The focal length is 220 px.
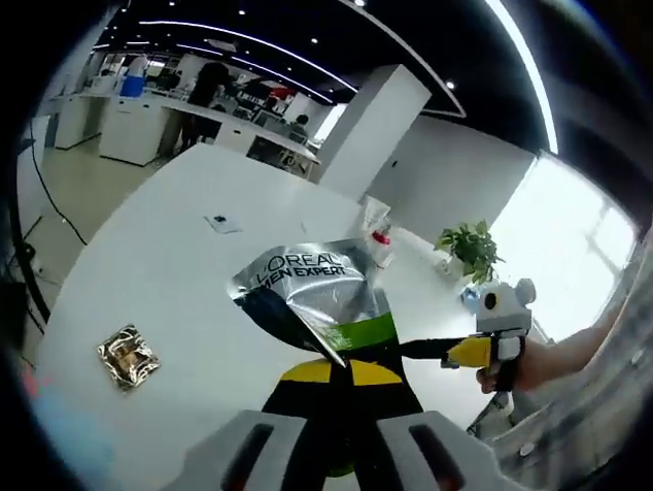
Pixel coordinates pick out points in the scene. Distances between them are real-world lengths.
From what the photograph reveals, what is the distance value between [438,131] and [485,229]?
2.750 meters

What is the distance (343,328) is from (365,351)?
0.060ft

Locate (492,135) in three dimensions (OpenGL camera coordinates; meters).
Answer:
(2.268, 1.588, -2.079)

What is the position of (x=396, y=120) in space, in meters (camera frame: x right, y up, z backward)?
(0.891, 1.675, -2.440)

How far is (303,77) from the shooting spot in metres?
4.588

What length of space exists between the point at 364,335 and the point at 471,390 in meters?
0.469

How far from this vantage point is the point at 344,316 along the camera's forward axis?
0.118 meters

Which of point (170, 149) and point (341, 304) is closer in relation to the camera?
point (341, 304)

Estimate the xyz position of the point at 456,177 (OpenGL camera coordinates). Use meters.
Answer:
(1.768, 0.958, -2.506)

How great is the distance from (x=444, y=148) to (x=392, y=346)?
349.7cm

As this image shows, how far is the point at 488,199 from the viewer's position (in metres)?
2.097

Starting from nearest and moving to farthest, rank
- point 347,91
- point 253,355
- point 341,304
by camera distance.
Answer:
point 341,304 < point 253,355 < point 347,91

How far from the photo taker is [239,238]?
1.308 feet

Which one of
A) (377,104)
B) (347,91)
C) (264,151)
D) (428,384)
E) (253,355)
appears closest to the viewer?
(253,355)

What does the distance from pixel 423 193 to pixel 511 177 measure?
52.63 inches

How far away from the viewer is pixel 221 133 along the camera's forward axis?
178.6 cm

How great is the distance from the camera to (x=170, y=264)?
254mm

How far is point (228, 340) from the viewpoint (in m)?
0.220

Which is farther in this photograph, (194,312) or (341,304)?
(194,312)

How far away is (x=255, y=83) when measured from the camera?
3488mm

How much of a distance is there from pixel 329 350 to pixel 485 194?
291.7 centimetres

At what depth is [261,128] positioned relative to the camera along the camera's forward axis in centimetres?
256.7

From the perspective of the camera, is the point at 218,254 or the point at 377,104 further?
the point at 377,104
